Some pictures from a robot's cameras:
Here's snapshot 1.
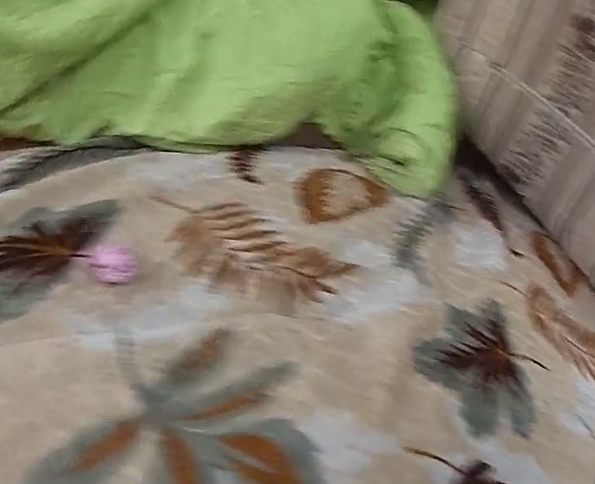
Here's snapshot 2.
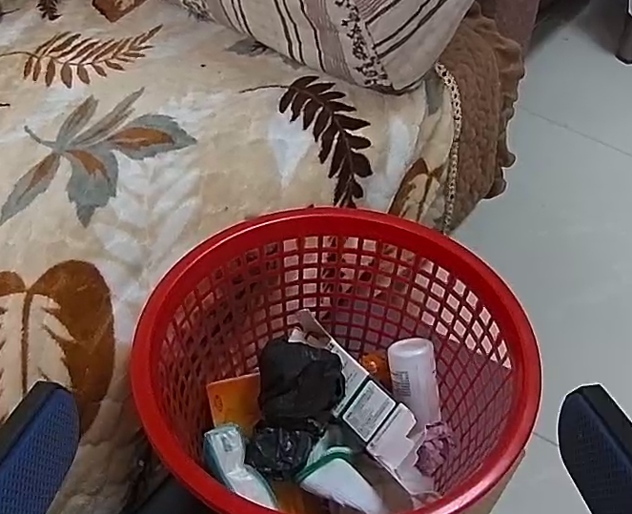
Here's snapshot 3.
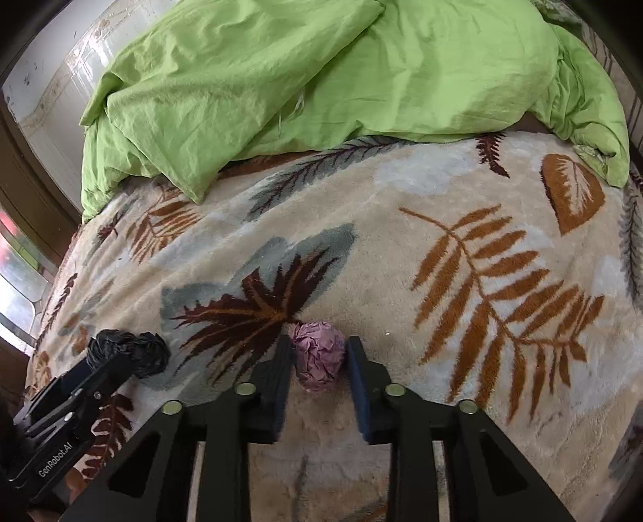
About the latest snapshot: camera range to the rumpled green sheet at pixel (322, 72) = 8 inches
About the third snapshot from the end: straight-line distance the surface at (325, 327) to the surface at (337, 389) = 2 inches
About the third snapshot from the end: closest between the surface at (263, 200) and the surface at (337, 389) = the surface at (337, 389)
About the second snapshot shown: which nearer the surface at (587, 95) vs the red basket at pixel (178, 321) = the red basket at pixel (178, 321)
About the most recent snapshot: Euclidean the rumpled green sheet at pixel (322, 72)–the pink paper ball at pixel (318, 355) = 11 inches
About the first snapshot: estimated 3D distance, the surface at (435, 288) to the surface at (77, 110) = 15 inches
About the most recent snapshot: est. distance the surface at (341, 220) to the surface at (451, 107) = 7 inches
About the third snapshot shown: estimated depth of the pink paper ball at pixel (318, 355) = 4 inches
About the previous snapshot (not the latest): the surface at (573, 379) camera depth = 31 inches
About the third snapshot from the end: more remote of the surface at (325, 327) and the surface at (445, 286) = the surface at (445, 286)
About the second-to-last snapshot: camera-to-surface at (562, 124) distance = 50 inches
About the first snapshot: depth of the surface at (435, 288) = 18 inches
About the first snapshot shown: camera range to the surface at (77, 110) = 20 inches
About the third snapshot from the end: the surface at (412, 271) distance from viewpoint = 19 inches
